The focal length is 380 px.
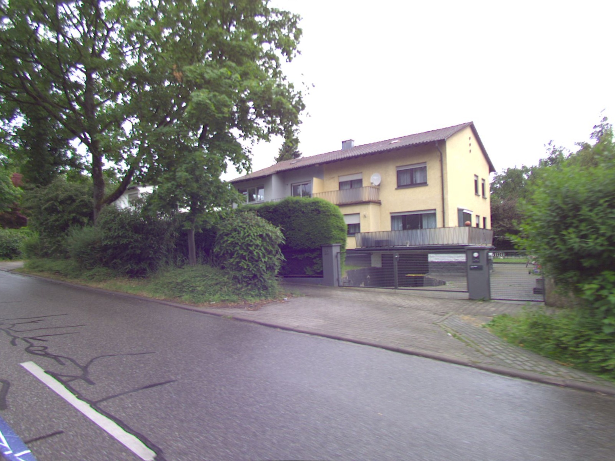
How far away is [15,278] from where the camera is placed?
49.9ft

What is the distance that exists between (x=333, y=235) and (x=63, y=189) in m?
12.6

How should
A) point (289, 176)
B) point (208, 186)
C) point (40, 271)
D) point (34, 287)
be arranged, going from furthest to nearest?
point (289, 176) > point (40, 271) > point (34, 287) > point (208, 186)

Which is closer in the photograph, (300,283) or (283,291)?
(283,291)

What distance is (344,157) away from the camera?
25653 mm

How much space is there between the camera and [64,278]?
14.7 m

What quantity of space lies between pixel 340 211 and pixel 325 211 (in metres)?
0.66

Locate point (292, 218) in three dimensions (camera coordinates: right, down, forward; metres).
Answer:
(-0.49, -0.41, 12.93)

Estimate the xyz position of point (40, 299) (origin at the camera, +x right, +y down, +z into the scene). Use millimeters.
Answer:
(-6916, 1748, 9718)

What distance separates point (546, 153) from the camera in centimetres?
5631

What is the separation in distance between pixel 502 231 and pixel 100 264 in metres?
43.7

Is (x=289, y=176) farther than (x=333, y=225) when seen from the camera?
Yes

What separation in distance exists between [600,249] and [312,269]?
840 cm

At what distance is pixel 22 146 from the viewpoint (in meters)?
19.1

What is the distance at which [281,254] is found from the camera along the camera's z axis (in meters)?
10.2

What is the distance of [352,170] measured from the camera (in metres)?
26.5

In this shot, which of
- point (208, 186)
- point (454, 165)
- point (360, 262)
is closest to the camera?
point (208, 186)

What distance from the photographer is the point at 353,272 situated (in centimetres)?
1170

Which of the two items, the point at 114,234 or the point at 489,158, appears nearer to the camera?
the point at 114,234

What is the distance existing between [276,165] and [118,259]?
23882mm

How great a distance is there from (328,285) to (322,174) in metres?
16.9

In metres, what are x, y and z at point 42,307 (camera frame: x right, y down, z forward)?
(-5.94, 1.68, 8.43)

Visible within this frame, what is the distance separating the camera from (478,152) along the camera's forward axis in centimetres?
2867
